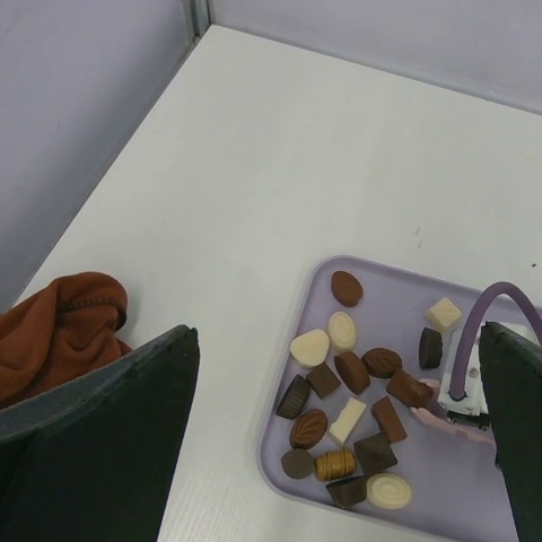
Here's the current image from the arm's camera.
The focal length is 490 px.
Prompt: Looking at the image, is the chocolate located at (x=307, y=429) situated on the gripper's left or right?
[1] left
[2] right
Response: [1] left

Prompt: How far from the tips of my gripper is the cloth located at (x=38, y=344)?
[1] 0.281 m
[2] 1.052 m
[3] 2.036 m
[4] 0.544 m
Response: [1] 0.281 m

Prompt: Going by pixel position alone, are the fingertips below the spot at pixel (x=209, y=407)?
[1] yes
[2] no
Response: [2] no

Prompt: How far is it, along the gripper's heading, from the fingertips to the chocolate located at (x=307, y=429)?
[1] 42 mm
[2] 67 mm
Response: [2] 67 mm

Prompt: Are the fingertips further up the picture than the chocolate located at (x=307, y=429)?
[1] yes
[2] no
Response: [1] yes

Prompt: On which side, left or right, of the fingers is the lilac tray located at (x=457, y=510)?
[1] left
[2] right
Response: [2] right

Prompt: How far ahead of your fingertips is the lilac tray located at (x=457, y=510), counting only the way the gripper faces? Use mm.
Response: 15 mm

